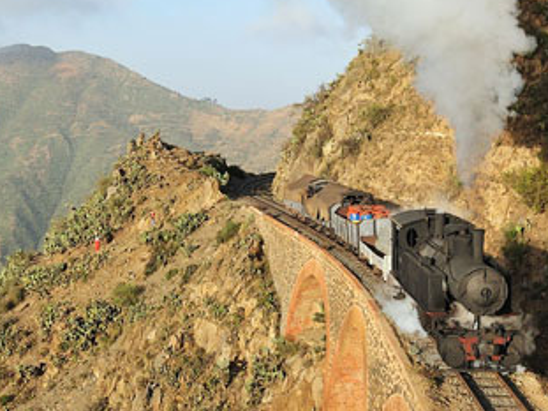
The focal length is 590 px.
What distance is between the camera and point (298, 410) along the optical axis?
880 inches

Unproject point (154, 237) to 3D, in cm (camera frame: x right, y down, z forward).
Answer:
(-765, 188, 3718)

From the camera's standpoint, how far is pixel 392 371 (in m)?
15.7

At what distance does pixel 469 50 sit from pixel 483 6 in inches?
68.2

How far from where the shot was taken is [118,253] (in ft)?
125

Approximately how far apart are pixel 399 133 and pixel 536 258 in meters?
12.8

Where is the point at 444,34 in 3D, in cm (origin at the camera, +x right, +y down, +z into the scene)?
(645, -658, 2244)

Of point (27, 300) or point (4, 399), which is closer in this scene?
point (4, 399)

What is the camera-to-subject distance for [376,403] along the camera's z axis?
56.3 feet

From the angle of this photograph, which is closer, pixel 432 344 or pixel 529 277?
pixel 432 344

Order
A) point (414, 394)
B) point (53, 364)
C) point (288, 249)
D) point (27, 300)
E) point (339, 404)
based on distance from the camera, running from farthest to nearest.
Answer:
point (27, 300) > point (53, 364) > point (288, 249) > point (339, 404) > point (414, 394)

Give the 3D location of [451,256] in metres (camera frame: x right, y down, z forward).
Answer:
(4.54, 1.23, 16.05)

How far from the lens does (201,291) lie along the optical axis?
97.3 feet

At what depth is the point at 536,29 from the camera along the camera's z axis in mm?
27287

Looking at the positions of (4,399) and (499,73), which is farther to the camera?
(4,399)

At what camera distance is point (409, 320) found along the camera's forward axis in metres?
17.0

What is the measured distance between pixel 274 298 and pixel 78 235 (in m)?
22.5

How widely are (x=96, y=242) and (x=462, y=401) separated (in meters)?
31.8

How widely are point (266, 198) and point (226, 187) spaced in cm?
564

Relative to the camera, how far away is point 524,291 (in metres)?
22.0

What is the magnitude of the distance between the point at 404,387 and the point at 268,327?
40.6 feet

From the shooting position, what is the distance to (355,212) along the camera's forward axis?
75.3 ft

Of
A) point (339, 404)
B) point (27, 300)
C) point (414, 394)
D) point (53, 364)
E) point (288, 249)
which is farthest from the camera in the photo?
point (27, 300)
